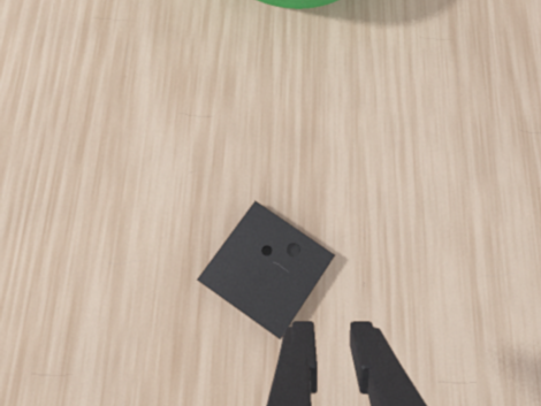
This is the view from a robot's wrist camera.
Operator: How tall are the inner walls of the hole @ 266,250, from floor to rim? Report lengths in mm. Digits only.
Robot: 8
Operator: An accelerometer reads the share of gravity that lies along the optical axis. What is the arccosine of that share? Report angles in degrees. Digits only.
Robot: 14
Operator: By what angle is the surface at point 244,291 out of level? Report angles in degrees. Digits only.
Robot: 0
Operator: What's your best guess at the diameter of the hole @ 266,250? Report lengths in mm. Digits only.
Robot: 7
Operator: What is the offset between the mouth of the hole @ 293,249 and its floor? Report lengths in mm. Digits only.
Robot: 3
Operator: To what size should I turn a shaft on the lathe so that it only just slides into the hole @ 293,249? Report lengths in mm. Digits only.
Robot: 8
